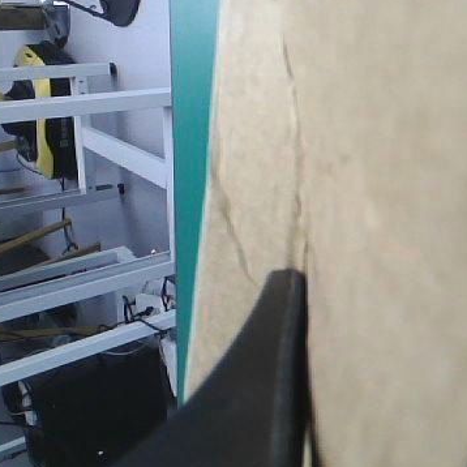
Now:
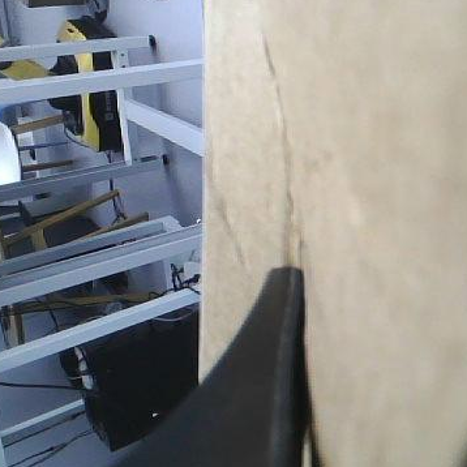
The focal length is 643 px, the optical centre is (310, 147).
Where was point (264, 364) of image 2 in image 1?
on the gripper
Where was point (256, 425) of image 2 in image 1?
on the gripper
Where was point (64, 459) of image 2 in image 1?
out of view
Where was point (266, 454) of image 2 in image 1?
on the gripper
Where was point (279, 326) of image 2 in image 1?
on the gripper
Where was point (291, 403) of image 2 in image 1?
on the gripper
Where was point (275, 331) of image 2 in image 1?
on the gripper
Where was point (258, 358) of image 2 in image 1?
on the gripper
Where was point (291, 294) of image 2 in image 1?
on the gripper
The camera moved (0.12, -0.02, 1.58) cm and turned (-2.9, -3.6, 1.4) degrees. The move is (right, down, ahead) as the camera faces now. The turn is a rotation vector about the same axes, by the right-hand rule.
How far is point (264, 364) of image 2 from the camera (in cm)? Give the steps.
In image 1: it moves with the camera, so can't triangulate
Depth by eye ≈ 8.3 cm
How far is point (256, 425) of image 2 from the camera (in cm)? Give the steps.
In image 1: it moves with the camera, so can't triangulate
Depth by eye ≈ 7.0 cm
